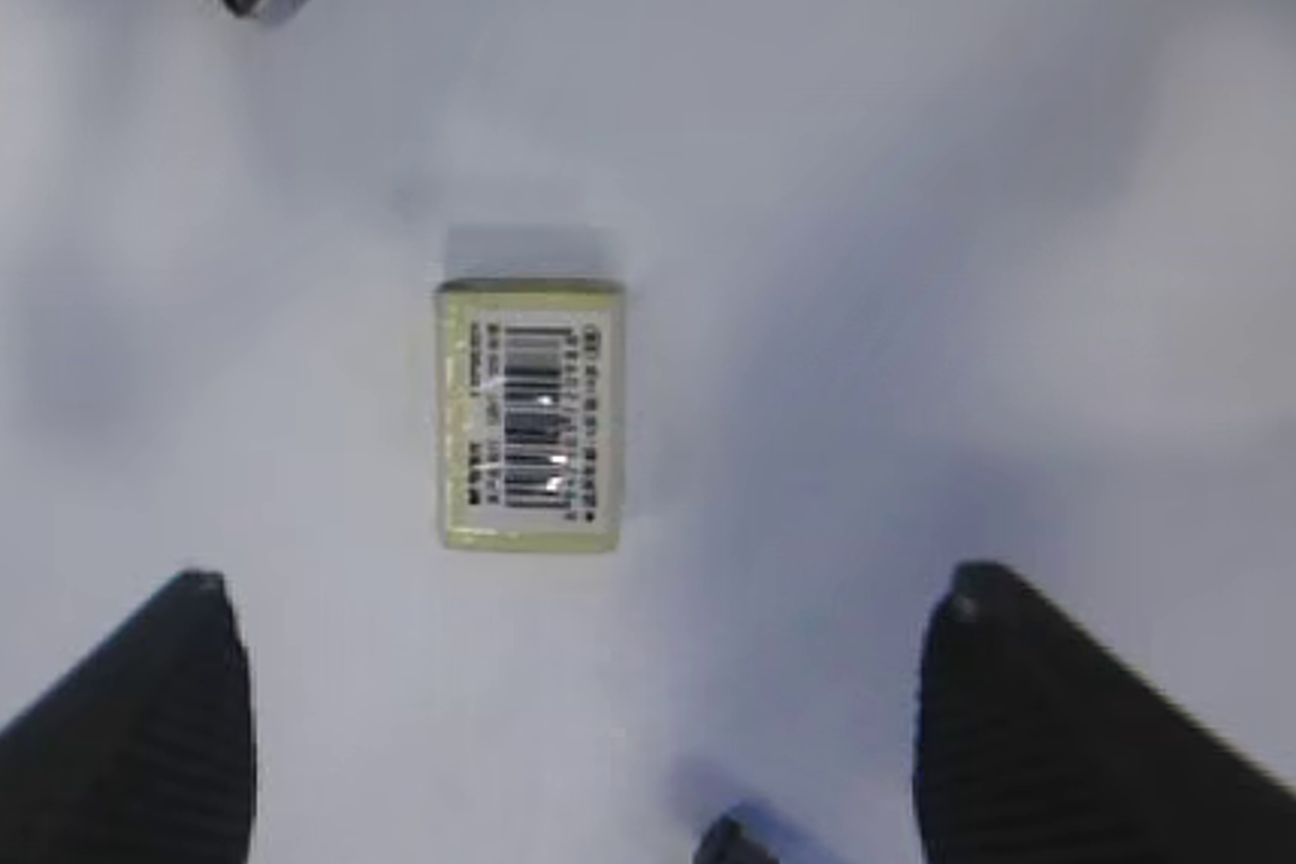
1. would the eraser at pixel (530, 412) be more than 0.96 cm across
yep
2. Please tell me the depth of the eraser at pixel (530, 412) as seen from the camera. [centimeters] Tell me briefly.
The eraser at pixel (530, 412) is at a depth of 17.4 cm.
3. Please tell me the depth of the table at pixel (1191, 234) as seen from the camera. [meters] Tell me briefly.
The camera is separated from the table at pixel (1191, 234) by 0.176 m.
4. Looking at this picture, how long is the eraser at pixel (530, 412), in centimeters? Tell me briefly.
The actual length of the eraser at pixel (530, 412) is close to 3.2 cm.
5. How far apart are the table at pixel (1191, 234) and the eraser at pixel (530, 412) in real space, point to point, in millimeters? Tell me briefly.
Straight-line distance, the table at pixel (1191, 234) to the eraser at pixel (530, 412): 81 mm.
